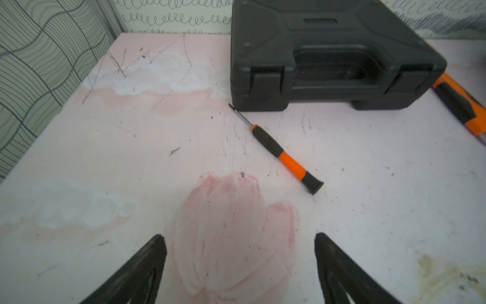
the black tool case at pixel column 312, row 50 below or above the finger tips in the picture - Above
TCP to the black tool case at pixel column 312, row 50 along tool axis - 16 centimetres
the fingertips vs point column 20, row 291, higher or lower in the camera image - Higher
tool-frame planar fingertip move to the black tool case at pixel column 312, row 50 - Right: 8 centimetres, up: 9 centimetres
